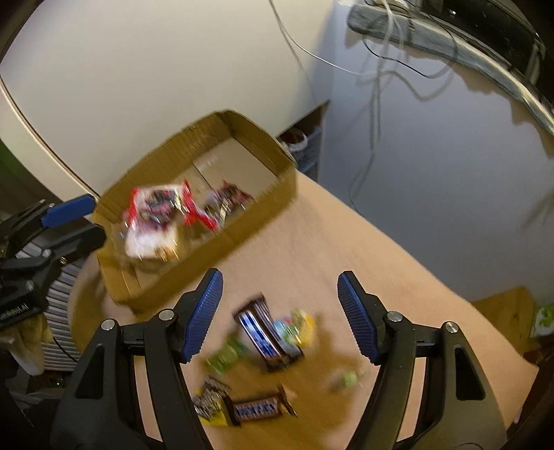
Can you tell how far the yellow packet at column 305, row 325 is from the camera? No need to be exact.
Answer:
About 19cm
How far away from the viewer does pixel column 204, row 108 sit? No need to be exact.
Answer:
About 31cm
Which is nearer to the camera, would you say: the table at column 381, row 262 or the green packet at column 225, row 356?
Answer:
The green packet
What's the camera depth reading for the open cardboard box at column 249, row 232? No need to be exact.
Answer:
About 24cm
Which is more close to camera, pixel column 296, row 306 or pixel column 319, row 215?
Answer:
Pixel column 296, row 306
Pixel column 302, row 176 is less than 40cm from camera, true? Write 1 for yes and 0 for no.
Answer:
1
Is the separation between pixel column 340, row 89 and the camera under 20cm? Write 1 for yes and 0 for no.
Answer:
0
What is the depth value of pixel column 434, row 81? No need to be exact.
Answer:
About 29cm
